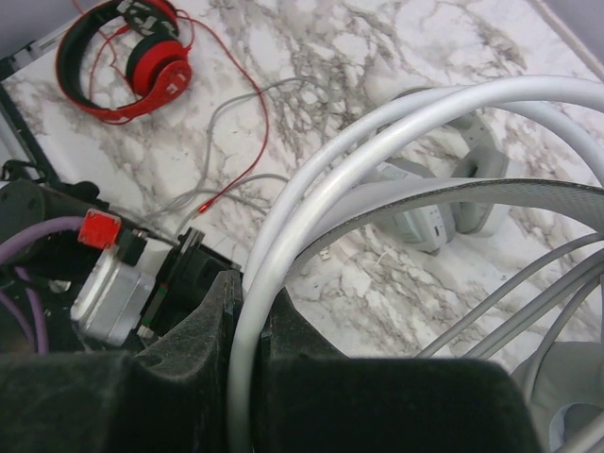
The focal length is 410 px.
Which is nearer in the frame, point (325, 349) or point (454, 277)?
point (325, 349)

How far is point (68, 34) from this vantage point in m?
0.554

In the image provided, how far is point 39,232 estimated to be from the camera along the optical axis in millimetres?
241

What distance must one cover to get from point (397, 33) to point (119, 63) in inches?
16.28

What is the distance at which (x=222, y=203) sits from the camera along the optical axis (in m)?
0.559

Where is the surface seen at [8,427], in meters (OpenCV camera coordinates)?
(-0.022, 0.015, 0.029)

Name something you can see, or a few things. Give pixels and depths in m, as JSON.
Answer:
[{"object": "light grey headset", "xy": [425, 222], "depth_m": 0.480}, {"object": "red-and-black headset", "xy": [132, 57], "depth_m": 0.504}, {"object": "white-silver headset", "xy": [486, 168], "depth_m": 0.484}]

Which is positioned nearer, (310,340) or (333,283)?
(310,340)

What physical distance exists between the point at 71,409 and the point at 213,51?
0.639m

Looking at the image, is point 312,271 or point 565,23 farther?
point 565,23

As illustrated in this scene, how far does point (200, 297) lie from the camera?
0.871ft

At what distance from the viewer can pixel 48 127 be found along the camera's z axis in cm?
57.1

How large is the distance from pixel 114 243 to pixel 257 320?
15.7 cm

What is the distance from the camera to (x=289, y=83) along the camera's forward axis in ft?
1.940

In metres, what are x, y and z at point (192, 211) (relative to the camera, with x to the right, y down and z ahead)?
(-0.152, -0.020, 0.555)

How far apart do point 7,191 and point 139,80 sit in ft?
0.986

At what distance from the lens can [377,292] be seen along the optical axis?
546 millimetres

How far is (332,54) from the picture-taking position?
0.601m
